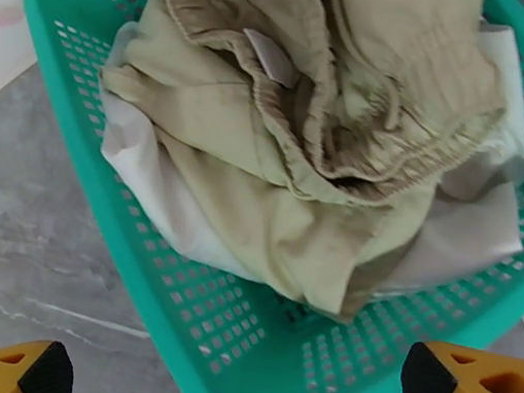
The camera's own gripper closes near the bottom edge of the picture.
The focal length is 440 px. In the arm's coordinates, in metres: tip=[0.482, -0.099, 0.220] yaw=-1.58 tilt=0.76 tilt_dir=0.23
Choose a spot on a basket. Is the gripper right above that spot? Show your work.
Basket: at (223, 334)
Going straight down, the gripper lands at: (301, 308)
Offset right in the picture ≈ -0.042 m
Offset up in the picture ≈ -0.013 m
Picture right, in the arm's axes = (cos(yaw), sin(yaw)) = (cos(-1.58), sin(-1.58)) = (-0.009, -1.000)
Picture up, in the arm's axes = (-sin(yaw), cos(yaw)) = (1.000, -0.009)
Move = offset right × picture right + offset up × picture up = -0.042 × (-0.009, -1.000) + (-0.013) × (1.000, -0.009) = (-0.013, 0.042) m
Goal = tip + move = (0.482, -0.099) + (-0.013, 0.042) = (0.469, -0.057) m
Length of the move = √((-0.013)² + 0.042²) = 0.044 m
Lined up (within 0.02 m)? 0.044 ≥ 0.02, so no
